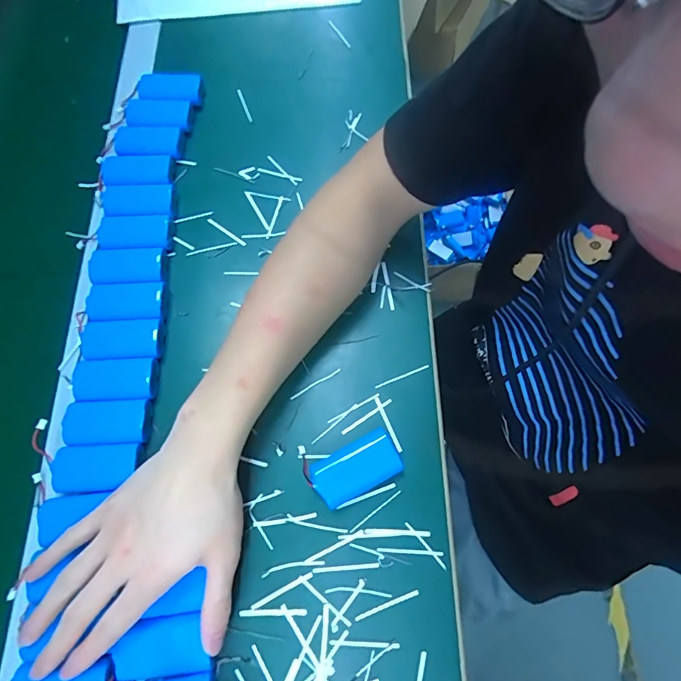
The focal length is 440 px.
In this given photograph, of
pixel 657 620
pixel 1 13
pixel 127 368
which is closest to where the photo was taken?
pixel 127 368

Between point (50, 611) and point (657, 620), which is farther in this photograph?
point (657, 620)

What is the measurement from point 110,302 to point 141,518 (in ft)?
0.667

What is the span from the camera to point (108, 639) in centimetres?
29.5

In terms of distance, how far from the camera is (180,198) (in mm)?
451

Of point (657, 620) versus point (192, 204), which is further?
point (657, 620)

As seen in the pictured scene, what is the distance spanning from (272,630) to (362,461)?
139mm

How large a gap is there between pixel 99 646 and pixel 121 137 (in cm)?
46.0

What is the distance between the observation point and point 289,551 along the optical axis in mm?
342

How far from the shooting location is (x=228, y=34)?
1.700ft

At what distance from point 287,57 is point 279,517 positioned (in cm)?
49.7

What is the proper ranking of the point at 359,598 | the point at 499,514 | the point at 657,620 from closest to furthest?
1. the point at 359,598
2. the point at 499,514
3. the point at 657,620

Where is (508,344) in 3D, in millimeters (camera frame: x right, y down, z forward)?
(166, 4, 433)

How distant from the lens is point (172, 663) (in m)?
0.311

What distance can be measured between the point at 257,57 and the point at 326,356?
370 millimetres

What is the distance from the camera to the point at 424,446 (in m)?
0.364

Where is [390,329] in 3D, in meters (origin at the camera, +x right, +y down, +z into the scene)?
(0.046, -0.010, 0.402)

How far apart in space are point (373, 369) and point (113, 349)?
0.232 meters

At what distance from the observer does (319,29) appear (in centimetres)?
51.9

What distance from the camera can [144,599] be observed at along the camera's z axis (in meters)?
0.295

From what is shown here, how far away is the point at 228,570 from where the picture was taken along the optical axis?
1.009ft

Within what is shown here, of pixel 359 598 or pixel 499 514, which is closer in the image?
pixel 359 598

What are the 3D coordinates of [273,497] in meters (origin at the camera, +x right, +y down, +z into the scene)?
(-0.054, 0.127, 0.355)
